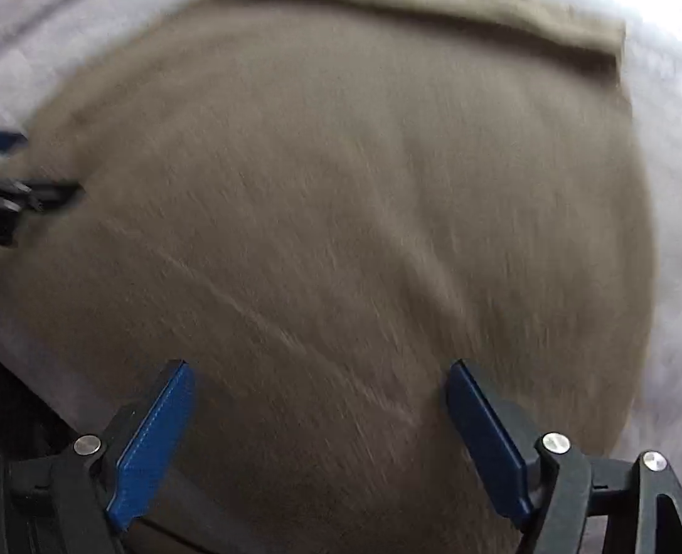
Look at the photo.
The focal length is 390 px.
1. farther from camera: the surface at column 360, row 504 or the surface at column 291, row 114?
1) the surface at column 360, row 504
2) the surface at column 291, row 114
2
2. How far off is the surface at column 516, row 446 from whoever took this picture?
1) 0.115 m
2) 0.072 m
2
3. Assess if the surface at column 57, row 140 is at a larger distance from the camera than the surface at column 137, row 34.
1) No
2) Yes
1
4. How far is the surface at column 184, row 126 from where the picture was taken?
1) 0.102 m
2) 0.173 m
2
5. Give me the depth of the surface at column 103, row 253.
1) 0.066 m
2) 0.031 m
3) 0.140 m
3
